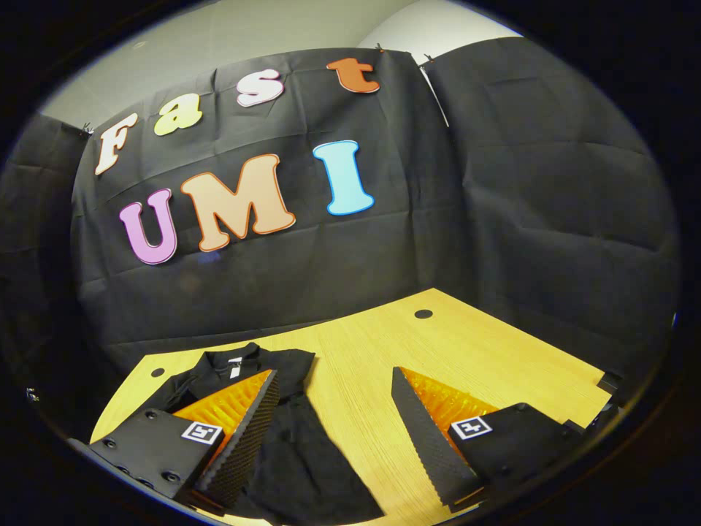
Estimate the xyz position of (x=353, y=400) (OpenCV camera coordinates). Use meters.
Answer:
(0.010, 0.270, 0.356)

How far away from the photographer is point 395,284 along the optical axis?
92.4cm

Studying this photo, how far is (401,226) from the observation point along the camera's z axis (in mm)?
909

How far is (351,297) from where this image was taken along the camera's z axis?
88.5cm

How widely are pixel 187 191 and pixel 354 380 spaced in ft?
2.866

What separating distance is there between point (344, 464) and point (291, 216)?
2.622ft

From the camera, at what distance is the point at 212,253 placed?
0.747 m

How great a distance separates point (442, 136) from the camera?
3.026 ft

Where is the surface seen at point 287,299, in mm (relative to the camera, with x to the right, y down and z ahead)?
(-224, 146, 829)

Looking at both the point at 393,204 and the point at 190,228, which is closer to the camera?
the point at 190,228

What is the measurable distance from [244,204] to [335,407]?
74.8 cm

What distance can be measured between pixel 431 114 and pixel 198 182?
1.067 meters

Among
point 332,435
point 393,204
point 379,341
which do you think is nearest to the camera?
point 332,435

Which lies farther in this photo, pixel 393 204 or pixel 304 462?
pixel 393 204

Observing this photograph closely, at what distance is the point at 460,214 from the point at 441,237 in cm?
16.8

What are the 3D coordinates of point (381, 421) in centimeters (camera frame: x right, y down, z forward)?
(5.6, 27.4, 29.5)

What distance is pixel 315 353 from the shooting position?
54.6 centimetres

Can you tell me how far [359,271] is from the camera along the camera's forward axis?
883 millimetres

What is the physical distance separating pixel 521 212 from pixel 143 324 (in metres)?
1.631

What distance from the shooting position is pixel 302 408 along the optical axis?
336 mm

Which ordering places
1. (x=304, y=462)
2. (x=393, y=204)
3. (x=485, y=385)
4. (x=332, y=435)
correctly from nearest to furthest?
1. (x=304, y=462)
2. (x=332, y=435)
3. (x=485, y=385)
4. (x=393, y=204)

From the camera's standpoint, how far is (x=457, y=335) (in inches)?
21.29
